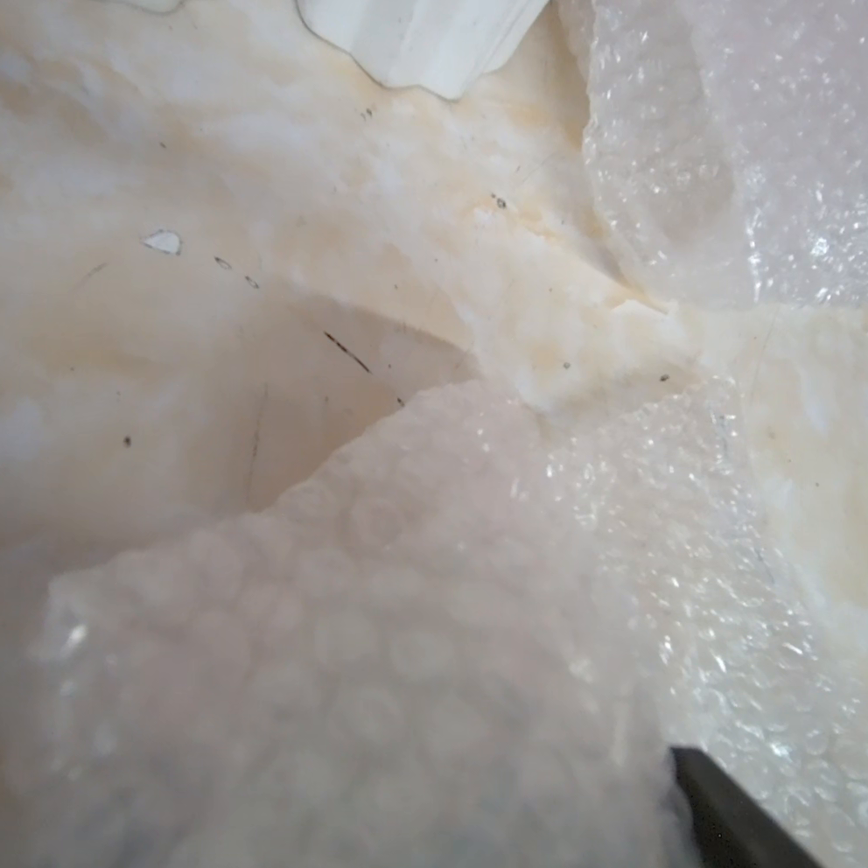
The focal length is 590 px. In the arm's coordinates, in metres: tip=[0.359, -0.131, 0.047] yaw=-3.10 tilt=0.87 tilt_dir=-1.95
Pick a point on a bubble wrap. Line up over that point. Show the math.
Bubble wrap: at (816, 129)
Where the gripper would land: (346, 749)
Error right in the image ~ 0.111 m
Error up in the image ~ 0.148 m
Image right, in the arm's axes = (cos(yaw), sin(yaw)) = (cos(-3.10), sin(-3.10)) = (-0.999, -0.042)
Image up, in the arm's axes = (-sin(yaw), cos(yaw)) = (0.042, -0.999)
Move = error right * image right + error up * image up = 0.111 * (-0.999, -0.042) + 0.148 * (0.042, -0.999) = (-0.105, -0.153) m
Goal = tip + move = (0.359, -0.131) + (-0.105, -0.153) = (0.254, -0.284) m
Distance to move = sqrt((-0.105)**2 + (-0.153)**2) = 0.186 m
Lined up before the move (within 0.02 m)? 0.186 >= 0.02, so no
